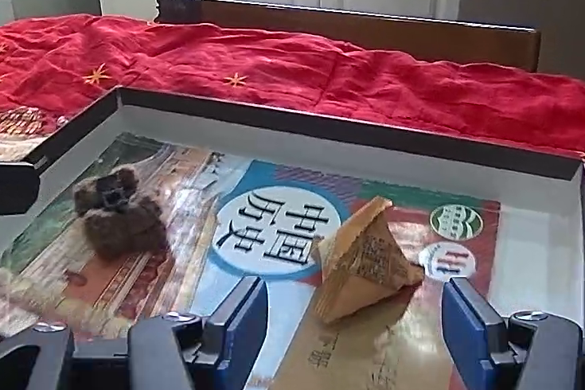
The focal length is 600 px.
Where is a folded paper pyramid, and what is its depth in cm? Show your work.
Pixel: (367, 270)
Endpoints: (338, 228), (374, 304)
Size in pixels = √((374 − 338)² + (304 − 228)²) = 84 px
True size ≈ 4.1 cm
Depth = focal length × true size / size in pixels = 600 × 4.1 / 84 = 29.3 cm
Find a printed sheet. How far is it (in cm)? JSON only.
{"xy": [274, 220], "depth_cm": 33.4}
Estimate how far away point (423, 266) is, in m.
0.304
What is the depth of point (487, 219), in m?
0.336
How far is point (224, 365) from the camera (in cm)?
9.1
